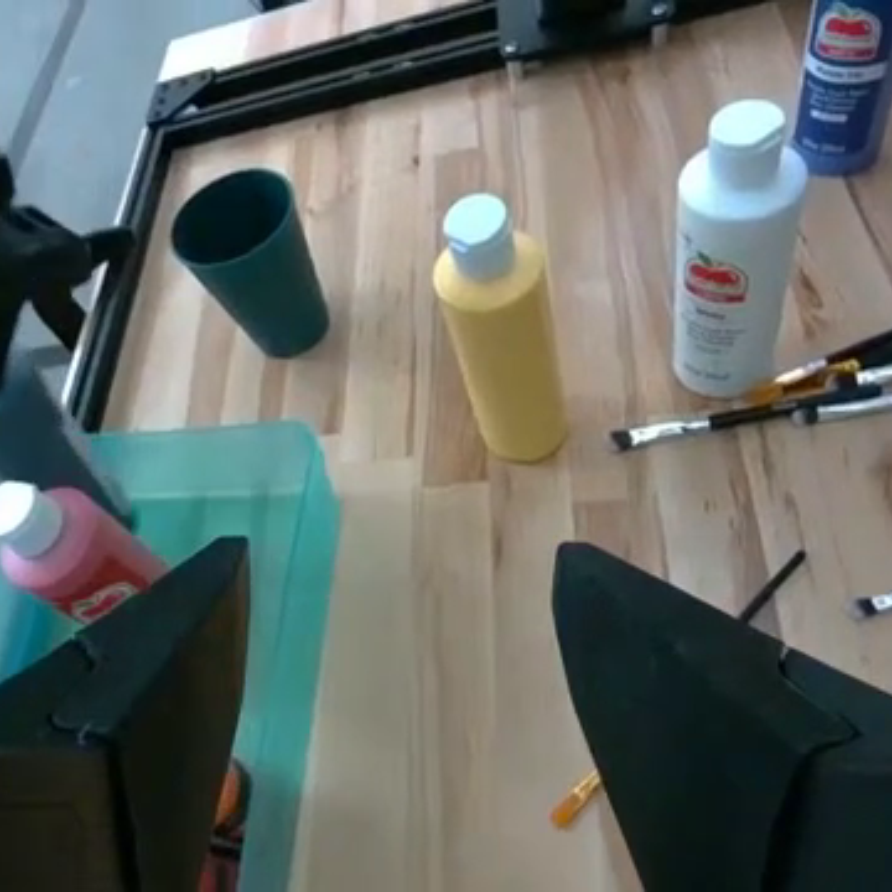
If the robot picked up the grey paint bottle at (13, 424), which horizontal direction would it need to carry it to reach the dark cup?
right

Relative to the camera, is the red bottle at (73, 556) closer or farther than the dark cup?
closer

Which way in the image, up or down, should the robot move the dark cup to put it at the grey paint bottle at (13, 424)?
down

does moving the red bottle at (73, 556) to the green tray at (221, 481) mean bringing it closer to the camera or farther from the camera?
farther

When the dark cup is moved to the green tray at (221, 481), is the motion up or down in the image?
down

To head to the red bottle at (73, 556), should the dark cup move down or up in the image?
down

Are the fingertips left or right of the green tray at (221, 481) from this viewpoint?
right

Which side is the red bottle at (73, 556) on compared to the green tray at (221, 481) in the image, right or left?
left

